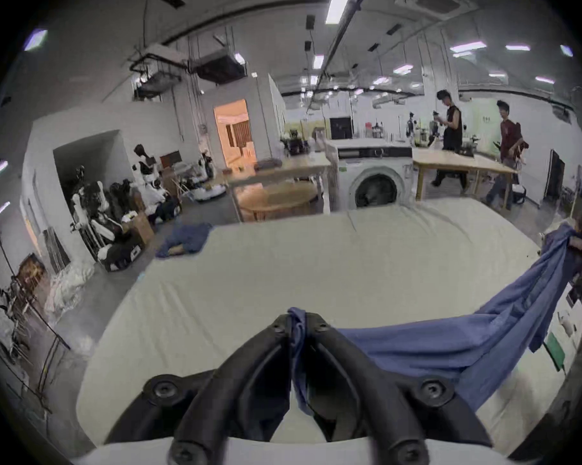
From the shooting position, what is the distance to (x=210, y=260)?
684 mm

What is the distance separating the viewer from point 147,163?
2.447 meters

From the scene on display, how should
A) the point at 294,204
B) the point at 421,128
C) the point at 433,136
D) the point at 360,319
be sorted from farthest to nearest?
the point at 421,128, the point at 433,136, the point at 294,204, the point at 360,319

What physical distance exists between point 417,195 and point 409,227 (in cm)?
81.8

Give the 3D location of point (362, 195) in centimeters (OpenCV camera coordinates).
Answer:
(52.2, -27.5, 125.3)

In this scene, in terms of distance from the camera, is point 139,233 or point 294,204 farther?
point 139,233

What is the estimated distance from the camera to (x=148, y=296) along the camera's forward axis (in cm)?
52.7

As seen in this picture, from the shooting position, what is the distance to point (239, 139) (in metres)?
5.391

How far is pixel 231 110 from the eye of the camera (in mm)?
4839

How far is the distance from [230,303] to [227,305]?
1.1 cm

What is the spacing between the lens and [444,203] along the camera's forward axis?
788mm

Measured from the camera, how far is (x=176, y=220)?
112.23 inches

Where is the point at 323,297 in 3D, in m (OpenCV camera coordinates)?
(0.086, 0.176, 0.464)

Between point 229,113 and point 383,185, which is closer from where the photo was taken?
point 383,185

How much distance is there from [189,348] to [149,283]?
406mm

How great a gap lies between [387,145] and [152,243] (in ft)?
10.107

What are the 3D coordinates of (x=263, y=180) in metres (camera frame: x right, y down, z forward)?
(-0.201, -0.380, 1.281)

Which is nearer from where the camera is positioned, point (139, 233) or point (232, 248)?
point (232, 248)

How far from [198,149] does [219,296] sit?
5.665 meters

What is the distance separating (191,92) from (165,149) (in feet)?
6.520

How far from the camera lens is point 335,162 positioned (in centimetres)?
115.8

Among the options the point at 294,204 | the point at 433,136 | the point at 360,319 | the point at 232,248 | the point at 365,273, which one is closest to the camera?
the point at 360,319

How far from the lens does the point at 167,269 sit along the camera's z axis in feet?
2.174
